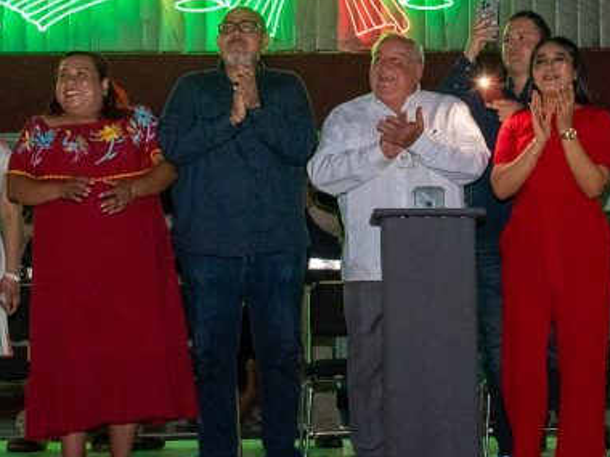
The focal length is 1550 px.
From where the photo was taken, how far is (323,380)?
792 centimetres

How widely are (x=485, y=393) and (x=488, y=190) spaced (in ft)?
4.04

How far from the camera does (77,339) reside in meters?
5.85

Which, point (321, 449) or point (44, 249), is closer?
point (44, 249)

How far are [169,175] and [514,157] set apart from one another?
133cm

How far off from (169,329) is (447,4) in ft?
14.8

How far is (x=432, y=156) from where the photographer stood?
5.70m

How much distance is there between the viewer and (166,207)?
8854mm

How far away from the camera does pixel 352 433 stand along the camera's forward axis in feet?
19.4

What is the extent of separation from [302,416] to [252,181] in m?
2.98

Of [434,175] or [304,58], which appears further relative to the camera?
[304,58]

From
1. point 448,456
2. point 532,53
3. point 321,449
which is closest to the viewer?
point 448,456

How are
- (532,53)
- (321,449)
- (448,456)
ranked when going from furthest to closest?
(321,449)
(532,53)
(448,456)

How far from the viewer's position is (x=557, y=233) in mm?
5563

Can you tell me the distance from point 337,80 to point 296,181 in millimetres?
3748

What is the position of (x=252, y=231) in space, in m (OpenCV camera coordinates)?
(-0.19, 0.01, 5.82)

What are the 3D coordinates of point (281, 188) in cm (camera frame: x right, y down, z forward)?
(-9, -15, 589)

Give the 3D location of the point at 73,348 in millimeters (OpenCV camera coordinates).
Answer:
(-862, 447, 5856)

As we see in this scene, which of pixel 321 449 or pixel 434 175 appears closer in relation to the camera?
pixel 434 175

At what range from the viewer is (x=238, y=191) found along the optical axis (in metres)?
5.83

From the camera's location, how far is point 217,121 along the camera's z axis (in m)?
5.71

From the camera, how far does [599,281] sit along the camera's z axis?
18.4 ft

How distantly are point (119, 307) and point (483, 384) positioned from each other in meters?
2.31
